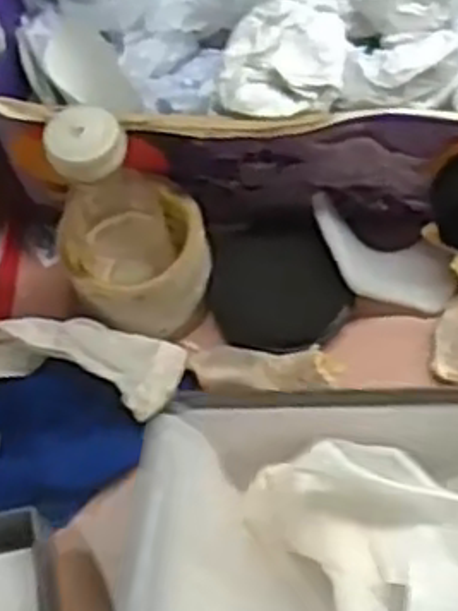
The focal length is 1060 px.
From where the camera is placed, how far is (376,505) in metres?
0.467

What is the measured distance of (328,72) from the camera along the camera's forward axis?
59.3 cm

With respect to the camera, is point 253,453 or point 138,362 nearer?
point 253,453

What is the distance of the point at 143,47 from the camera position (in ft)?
2.130

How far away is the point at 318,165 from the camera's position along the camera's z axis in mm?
652

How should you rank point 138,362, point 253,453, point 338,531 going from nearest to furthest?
point 338,531
point 253,453
point 138,362

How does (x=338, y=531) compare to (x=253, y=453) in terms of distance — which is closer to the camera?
(x=338, y=531)

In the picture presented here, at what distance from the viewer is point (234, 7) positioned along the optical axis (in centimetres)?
64.4

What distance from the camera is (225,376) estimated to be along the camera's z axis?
649 mm

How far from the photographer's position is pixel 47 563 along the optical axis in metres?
0.637

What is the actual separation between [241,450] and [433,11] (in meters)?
0.287

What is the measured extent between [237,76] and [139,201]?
0.093 metres

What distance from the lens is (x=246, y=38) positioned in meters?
0.621

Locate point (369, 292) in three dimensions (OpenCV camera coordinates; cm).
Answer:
(9.0, -0.8, 67.3)

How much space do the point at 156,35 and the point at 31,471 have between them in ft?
0.908

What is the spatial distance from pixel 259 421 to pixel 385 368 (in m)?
0.158

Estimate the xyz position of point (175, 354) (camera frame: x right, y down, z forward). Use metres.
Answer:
(-0.033, 0.031, 0.678)

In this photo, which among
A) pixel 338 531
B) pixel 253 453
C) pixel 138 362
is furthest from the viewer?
pixel 138 362

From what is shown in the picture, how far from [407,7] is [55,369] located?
0.307m

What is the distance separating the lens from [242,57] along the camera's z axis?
2.022 feet

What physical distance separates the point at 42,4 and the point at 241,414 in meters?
0.323

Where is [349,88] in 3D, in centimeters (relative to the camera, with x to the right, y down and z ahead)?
(6.9, -12.5, 60.1)
